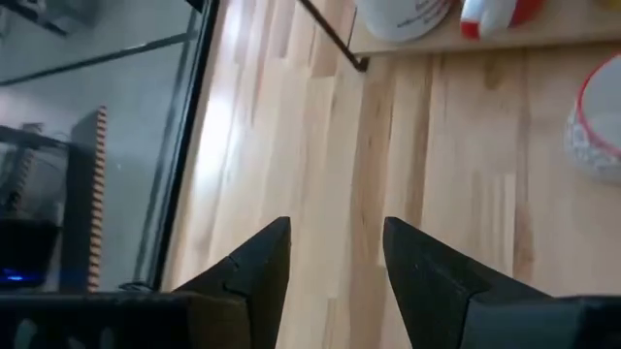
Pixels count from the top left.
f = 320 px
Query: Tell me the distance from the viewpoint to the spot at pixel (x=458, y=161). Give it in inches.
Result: 13.5 inches.
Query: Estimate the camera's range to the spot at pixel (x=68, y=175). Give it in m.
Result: 2.602 metres.
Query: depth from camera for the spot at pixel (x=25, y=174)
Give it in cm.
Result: 292.5 centimetres.
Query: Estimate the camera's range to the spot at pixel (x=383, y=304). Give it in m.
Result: 0.352 metres.
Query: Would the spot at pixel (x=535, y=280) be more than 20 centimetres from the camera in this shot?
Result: Yes.
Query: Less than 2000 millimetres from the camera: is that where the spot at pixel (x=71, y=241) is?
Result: No.
